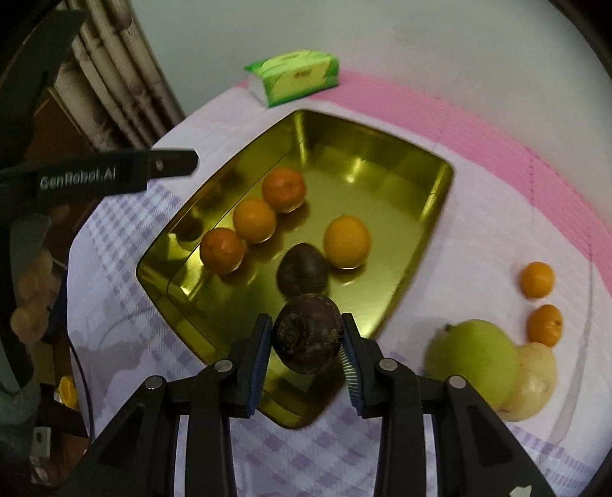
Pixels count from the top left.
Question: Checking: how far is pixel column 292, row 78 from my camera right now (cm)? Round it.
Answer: The camera is 29 cm from pixel column 292, row 78.

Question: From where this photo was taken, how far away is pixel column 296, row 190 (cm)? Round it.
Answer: 20 cm from the camera.

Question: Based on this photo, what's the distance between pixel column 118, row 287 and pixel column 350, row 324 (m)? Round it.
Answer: I get 0.26 m.

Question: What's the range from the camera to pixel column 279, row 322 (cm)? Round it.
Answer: Roughly 10 cm.

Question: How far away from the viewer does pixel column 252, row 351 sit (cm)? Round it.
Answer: Roughly 8 cm from the viewpoint.

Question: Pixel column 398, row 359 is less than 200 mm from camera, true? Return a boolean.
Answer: True

